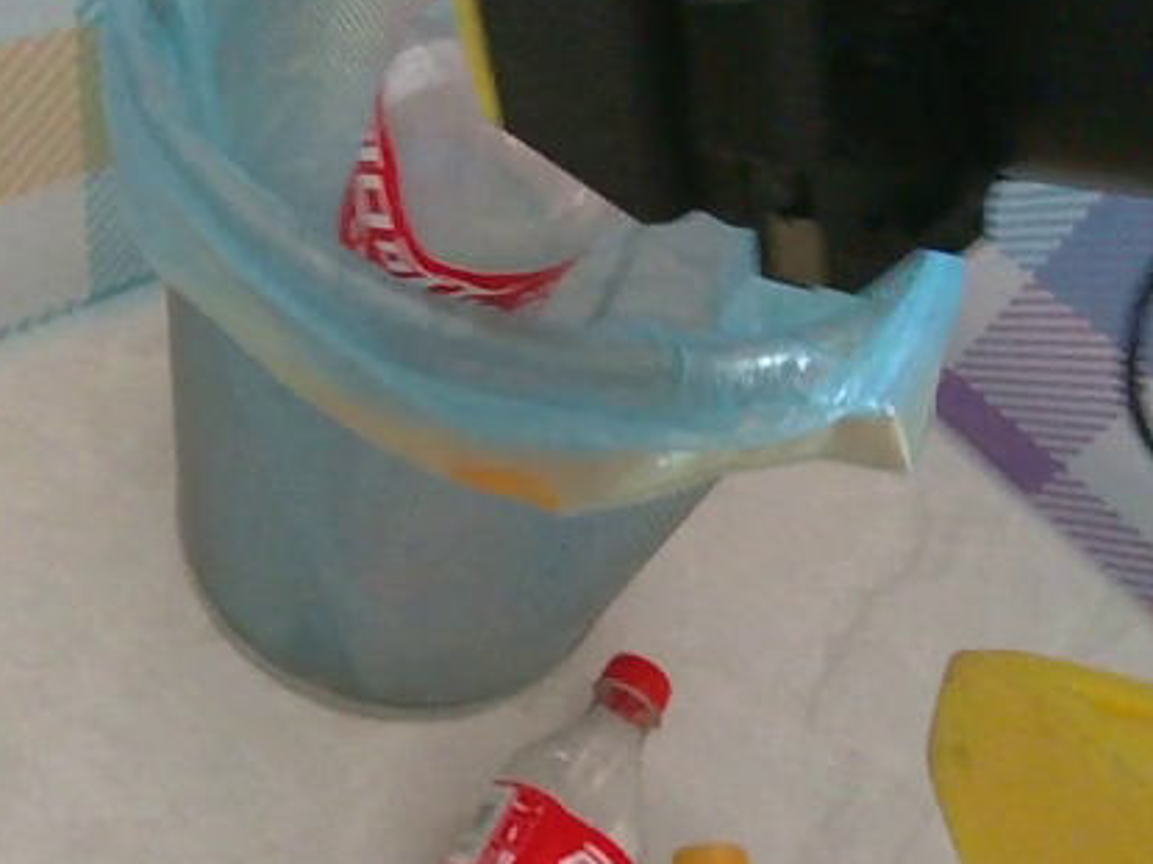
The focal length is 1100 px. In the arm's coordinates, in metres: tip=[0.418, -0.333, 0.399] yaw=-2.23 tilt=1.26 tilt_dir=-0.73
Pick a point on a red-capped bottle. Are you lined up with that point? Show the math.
Red-capped bottle: pixel (540, 837)
Where the gripper would land if lowered vertically: below the picture
Gap right in the picture ~ 0.103 m
Gap up in the picture ~ 0.100 m
Picture right, in the arm's axes = (cos(yaw), sin(yaw)) = (cos(-2.23), sin(-2.23)) = (-0.612, -0.790)
Picture up, in the arm's axes = (-sin(yaw), cos(yaw)) = (0.790, -0.612)
Move = gap right * picture right + gap up * picture up = 0.103 * (-0.612, -0.790) + 0.100 * (0.790, -0.612) = (0.016, -0.143) m
New position = tip + move = (0.418, -0.333) + (0.016, -0.143) = (0.434, -0.476) m
Distance to move = sqrt(0.016**2 + (-0.143)**2) = 0.144 m
Lined up (within 0.02 m)? 0.144 >= 0.02, so no
